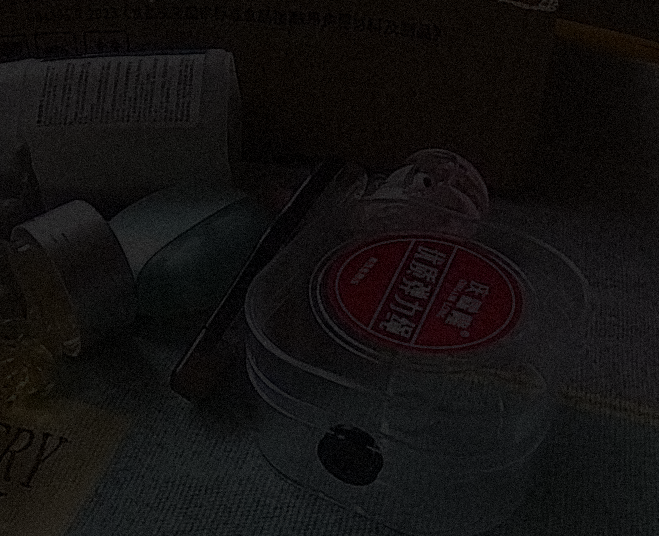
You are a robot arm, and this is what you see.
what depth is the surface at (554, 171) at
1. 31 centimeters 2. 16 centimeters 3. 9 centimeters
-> 1. 31 centimeters
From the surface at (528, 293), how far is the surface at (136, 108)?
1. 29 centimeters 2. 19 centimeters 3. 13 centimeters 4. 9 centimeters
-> 3. 13 centimeters
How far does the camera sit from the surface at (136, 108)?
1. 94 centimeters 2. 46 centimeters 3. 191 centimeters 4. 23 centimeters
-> 4. 23 centimeters
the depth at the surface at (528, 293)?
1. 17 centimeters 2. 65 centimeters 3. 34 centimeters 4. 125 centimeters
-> 1. 17 centimeters
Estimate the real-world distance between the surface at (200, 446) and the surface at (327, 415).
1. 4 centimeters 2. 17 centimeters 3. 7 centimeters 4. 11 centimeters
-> 1. 4 centimeters
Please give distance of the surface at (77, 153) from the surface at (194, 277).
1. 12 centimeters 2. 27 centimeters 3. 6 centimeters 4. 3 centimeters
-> 3. 6 centimeters
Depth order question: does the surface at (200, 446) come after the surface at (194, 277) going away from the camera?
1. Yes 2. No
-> 2. No
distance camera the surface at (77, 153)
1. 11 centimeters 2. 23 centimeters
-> 2. 23 centimeters
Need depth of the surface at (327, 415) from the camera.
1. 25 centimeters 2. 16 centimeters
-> 2. 16 centimeters
